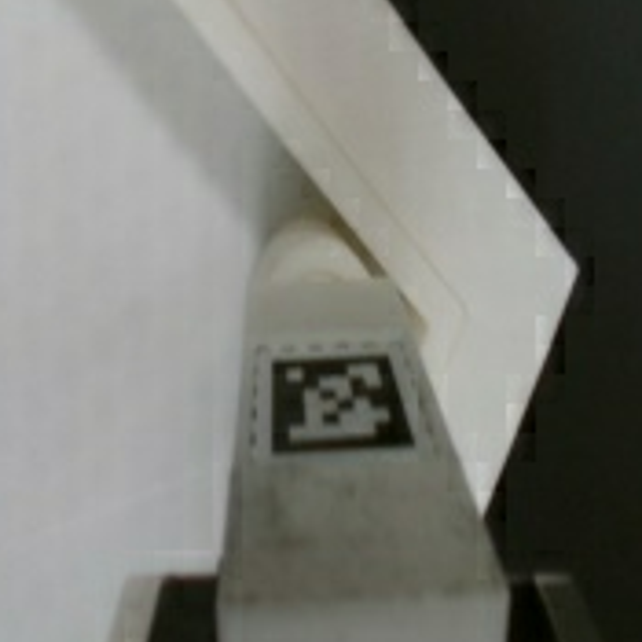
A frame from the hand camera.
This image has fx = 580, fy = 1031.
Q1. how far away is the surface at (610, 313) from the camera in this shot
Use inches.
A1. 6.9 inches

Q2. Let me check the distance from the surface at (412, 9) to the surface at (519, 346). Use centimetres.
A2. 5.8 centimetres

